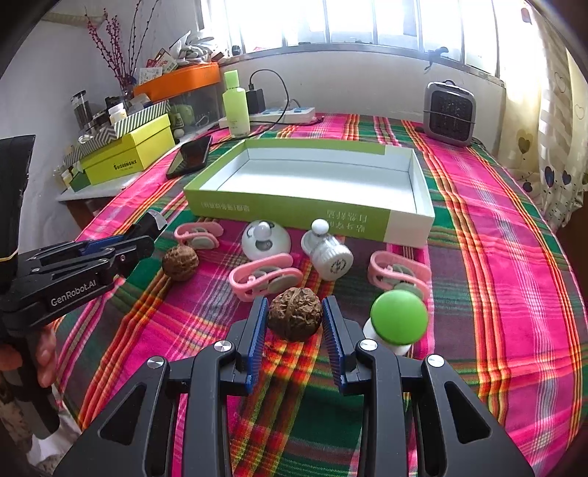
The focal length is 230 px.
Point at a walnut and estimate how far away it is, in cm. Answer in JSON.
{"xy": [294, 317], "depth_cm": 10.4}
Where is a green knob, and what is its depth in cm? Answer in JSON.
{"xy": [399, 315], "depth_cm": 10.5}
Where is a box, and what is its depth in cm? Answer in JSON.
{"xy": [370, 189], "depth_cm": 24.1}
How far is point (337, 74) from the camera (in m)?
0.520
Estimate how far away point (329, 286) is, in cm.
16.0
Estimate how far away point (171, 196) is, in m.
0.292
